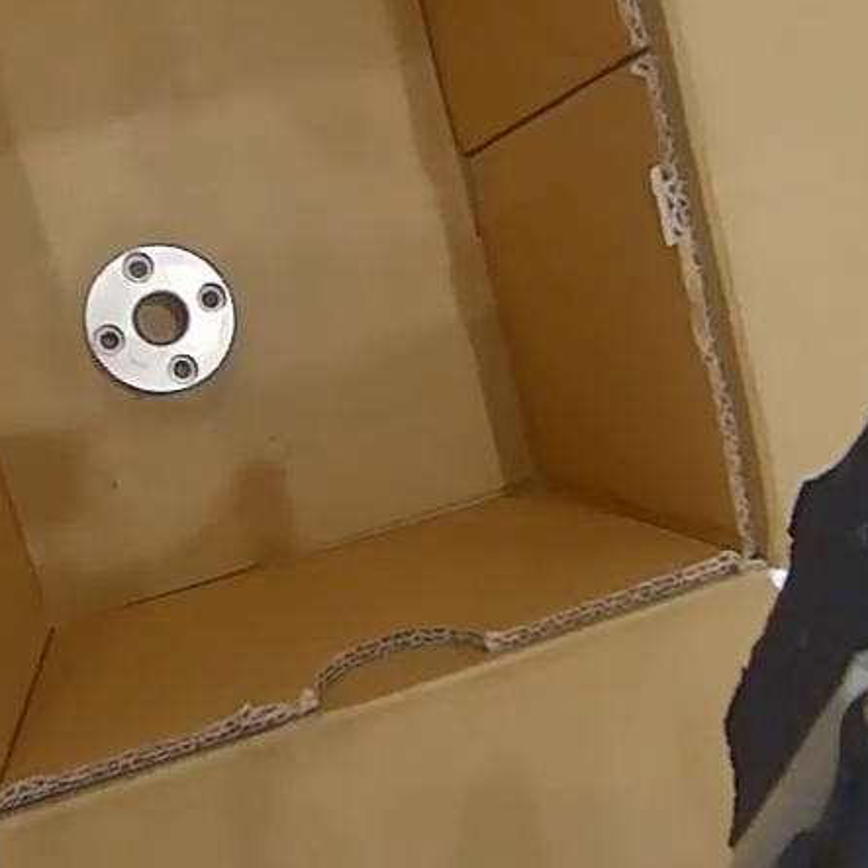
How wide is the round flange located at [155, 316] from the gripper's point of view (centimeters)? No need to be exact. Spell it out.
Six centimetres
